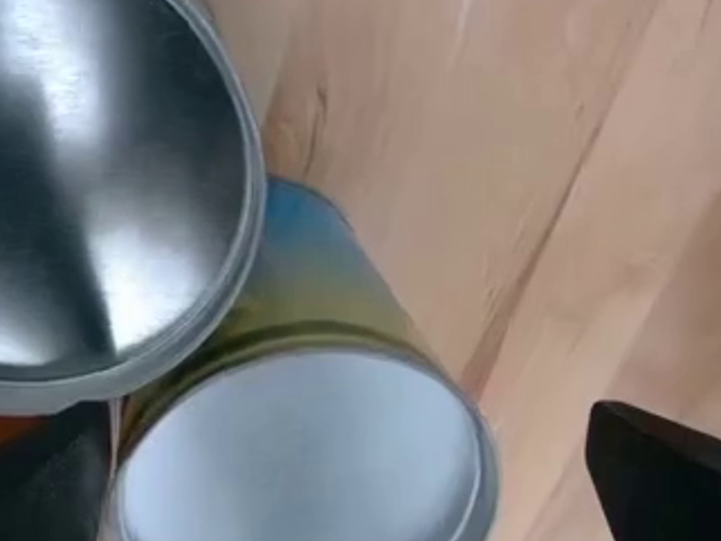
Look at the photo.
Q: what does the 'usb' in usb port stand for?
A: universal serial bus
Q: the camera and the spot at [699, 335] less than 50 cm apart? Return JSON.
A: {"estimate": true}
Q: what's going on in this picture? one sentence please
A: a close-up from above of shiny metal and colored cylindrical containers on a light wooden surface, with dark gripper fingers poking in at the bottom corners.
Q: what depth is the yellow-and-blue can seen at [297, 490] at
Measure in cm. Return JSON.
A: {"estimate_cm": 10.8}
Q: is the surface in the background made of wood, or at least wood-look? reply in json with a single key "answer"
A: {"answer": "yes"}
